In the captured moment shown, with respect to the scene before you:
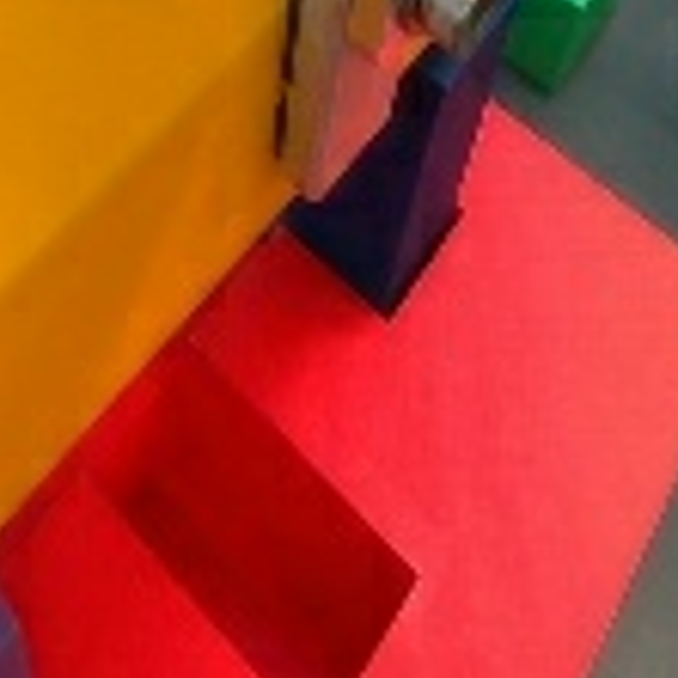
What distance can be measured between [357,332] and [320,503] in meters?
0.03

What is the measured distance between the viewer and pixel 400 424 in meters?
0.22

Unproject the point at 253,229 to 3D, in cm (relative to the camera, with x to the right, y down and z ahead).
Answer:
(-1.3, -1.2, 14.3)

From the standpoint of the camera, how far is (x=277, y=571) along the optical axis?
239mm

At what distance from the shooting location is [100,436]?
8.33 inches

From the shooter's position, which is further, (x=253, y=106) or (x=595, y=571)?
(x=595, y=571)

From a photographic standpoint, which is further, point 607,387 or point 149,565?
point 607,387

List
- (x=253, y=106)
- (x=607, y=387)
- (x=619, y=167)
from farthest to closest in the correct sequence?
(x=619, y=167), (x=607, y=387), (x=253, y=106)

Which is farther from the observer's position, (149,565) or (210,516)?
(210,516)

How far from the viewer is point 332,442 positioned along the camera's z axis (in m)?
0.21

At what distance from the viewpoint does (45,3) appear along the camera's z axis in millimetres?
110

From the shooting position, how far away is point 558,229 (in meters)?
0.25

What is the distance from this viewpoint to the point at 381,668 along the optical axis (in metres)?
0.19

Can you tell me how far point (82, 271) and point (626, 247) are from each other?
0.567ft

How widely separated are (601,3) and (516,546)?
18.6cm

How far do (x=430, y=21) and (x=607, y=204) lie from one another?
153mm

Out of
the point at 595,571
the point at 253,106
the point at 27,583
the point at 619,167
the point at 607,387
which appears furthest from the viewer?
the point at 619,167

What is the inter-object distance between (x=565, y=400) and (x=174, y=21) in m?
0.14

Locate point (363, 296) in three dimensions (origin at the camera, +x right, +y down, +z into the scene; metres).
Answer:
(0.005, -0.008, 0.226)

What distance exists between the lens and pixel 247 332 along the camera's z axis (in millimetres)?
218

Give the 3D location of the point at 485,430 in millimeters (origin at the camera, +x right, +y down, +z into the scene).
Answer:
(31, 14, 219)

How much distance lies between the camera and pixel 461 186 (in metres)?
0.25
